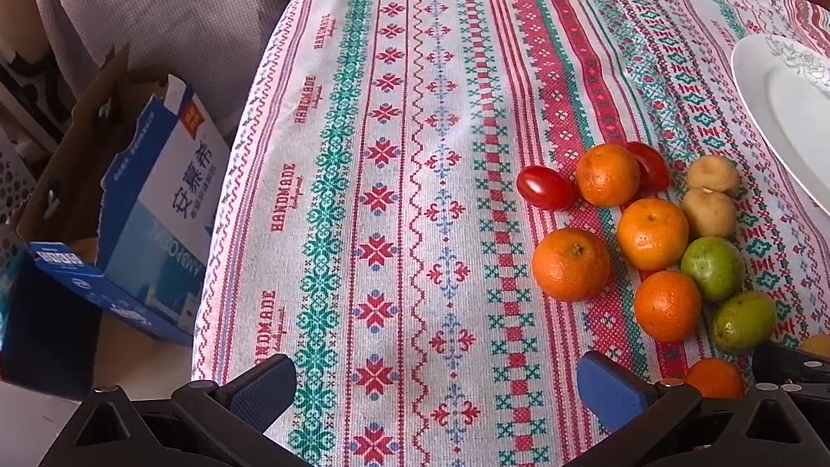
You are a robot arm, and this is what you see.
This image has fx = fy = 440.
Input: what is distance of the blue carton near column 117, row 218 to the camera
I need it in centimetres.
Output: 32.3 centimetres
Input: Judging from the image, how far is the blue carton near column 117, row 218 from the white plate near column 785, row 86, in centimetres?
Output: 57.5 centimetres
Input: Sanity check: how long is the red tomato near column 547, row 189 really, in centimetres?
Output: 3.0 centimetres
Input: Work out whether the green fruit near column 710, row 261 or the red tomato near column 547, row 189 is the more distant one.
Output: The red tomato
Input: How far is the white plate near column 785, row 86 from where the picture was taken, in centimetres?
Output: 23.9 centimetres
